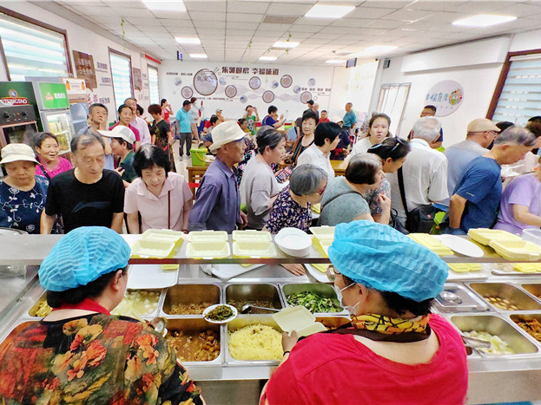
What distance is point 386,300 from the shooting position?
1.05 meters

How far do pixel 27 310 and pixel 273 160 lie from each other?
2.45 meters

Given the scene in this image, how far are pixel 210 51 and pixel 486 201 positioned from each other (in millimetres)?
10989

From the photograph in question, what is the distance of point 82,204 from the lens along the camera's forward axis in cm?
226

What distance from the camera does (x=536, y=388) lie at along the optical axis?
1.69 m

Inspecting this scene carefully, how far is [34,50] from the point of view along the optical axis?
461 centimetres

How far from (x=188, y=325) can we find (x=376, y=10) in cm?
611

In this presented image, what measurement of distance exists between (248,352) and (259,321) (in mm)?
270

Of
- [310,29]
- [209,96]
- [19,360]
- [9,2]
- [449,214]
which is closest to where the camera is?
[19,360]

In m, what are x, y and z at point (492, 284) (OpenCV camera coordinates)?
(1.82, 0.67, 2.30)

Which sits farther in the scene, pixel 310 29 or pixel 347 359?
pixel 310 29

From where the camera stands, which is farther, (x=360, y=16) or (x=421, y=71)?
(x=421, y=71)

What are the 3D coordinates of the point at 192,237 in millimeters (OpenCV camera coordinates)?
(-506, 223, 1716)

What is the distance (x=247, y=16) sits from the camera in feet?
18.6

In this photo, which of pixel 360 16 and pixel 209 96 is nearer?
pixel 360 16

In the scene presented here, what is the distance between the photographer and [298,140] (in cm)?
647

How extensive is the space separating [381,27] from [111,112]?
7541 mm

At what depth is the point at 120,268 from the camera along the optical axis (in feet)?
3.72

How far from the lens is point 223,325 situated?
69.3 inches

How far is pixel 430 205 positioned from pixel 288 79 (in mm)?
13638

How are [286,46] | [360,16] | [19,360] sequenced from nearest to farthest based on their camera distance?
[19,360]
[360,16]
[286,46]

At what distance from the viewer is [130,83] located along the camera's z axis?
9.51 m

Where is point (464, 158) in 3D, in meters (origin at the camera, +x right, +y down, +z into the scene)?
(2.54, -0.58, 3.69)
